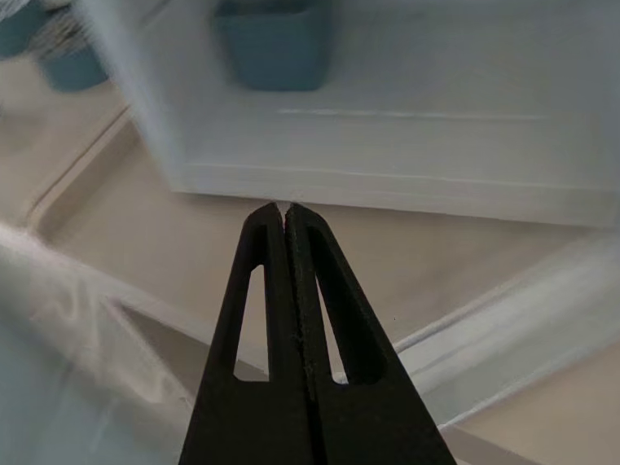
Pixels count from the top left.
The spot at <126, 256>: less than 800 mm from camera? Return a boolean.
True
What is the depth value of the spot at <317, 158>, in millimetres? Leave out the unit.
415
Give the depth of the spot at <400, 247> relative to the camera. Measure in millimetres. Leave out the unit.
414
